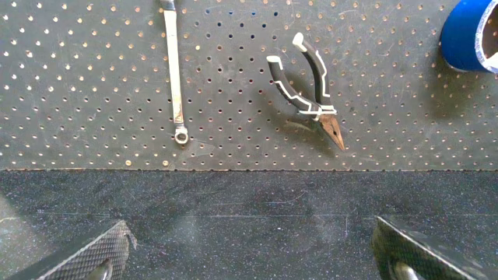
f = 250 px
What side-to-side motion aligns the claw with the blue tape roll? Around 0.234 m right.
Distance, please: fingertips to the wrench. Distance is 0.261 m.
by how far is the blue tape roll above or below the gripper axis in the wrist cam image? It's 0.034 m up.
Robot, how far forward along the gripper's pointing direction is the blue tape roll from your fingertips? The blue tape roll is 0.242 m ahead.
